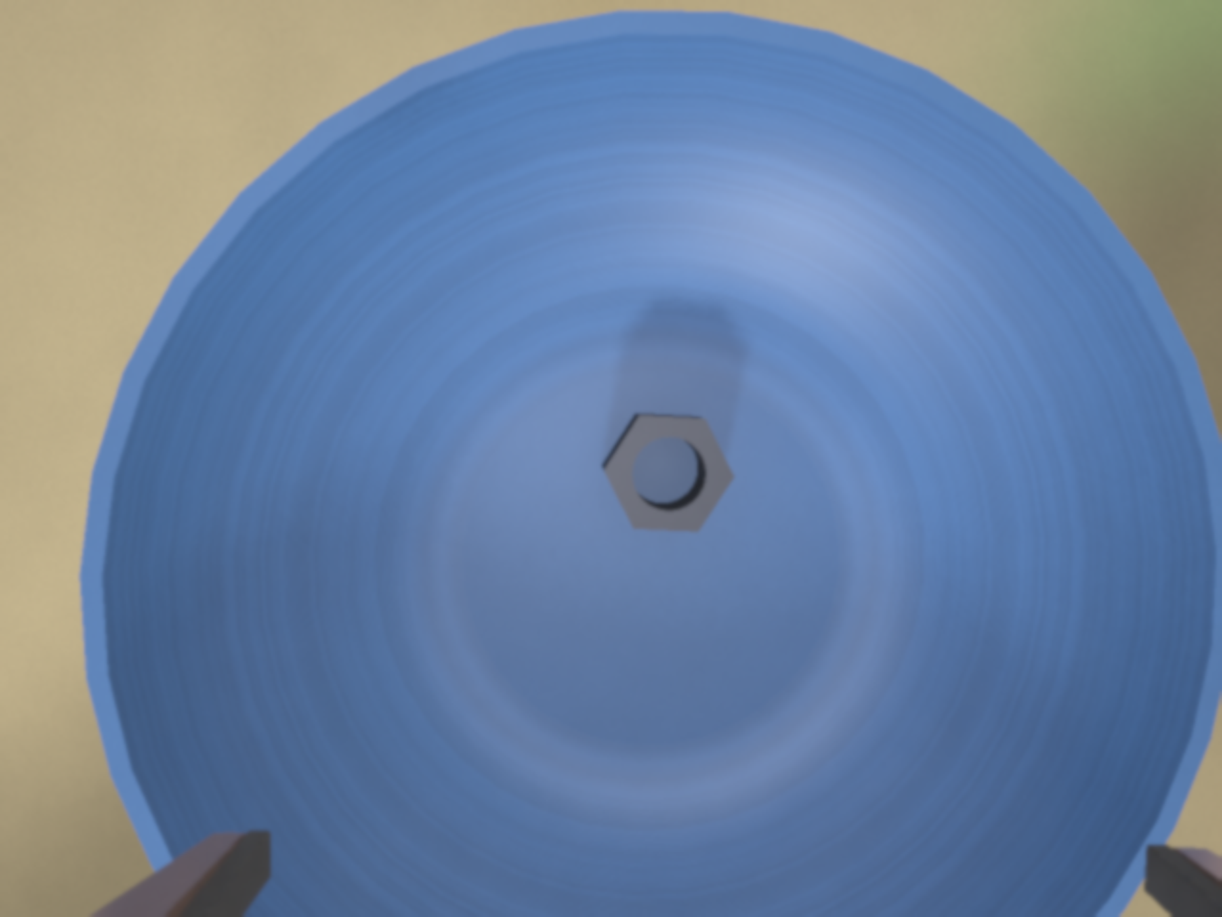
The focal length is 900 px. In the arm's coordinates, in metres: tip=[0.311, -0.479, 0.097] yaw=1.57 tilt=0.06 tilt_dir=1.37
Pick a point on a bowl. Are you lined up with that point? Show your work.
Bowl: pixel (585, 681)
Going straight down, the gripper lands at: (644, 650)
Error right in the picture: about -0.011 m
Error up in the picture: about -0.005 m
Picture right, in the arm's axes = (cos(yaw), sin(yaw)) = (cos(1.57), sin(1.57)) = (0.001, 1.000)
Picture up, in the arm's axes = (-sin(yaw), cos(yaw)) = (-1.000, 0.001)
Move = error right * picture right + error up * picture up = -0.011 * (0.001, 1.000) + (-0.005) * (-1.000, 0.001) = (0.005, -0.011) m
New position = tip + move = (0.311, -0.479) + (0.005, -0.011) = (0.316, -0.490) m
Length of the move = sqrt(0.005^2 + (-0.011)^2) = 0.012 m
Lined up (within 0.02 m)? 0.012 < 0.02, so yes
